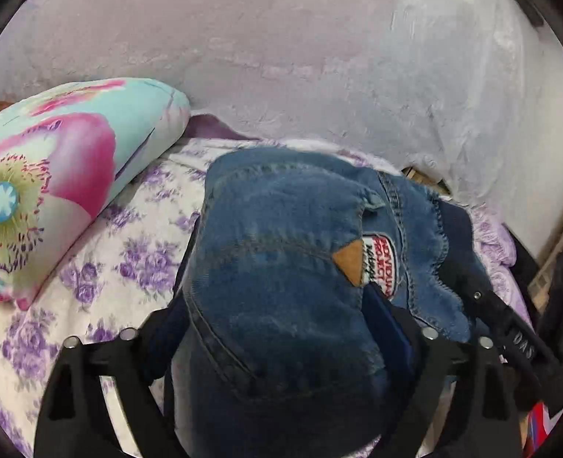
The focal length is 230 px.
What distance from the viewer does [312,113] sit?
15.30 inches

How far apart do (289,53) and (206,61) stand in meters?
0.155

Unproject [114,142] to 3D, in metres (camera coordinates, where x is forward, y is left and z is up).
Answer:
(0.191, 0.188, 0.097)

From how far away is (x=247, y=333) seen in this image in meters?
0.082

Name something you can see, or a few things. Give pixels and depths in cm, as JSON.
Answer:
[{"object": "folded blue jeans", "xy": [279, 280], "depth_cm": 9.1}]

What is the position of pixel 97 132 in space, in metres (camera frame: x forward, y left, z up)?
(0.167, 0.197, 0.103)

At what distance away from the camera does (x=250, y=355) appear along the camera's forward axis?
0.079 metres

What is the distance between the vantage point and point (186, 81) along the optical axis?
0.346 m

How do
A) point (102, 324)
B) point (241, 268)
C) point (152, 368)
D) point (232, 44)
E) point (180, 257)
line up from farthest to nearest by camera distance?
point (232, 44) → point (180, 257) → point (102, 324) → point (241, 268) → point (152, 368)

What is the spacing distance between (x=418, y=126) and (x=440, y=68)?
0.153m

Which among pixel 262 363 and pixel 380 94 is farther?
pixel 380 94

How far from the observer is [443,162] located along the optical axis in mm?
407

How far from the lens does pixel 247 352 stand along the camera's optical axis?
79 millimetres

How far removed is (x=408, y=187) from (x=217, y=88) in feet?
1.291

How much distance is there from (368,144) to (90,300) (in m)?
0.488

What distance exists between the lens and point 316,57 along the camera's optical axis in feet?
1.069

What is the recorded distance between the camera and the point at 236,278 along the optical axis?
91mm

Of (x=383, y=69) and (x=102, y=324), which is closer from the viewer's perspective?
(x=102, y=324)
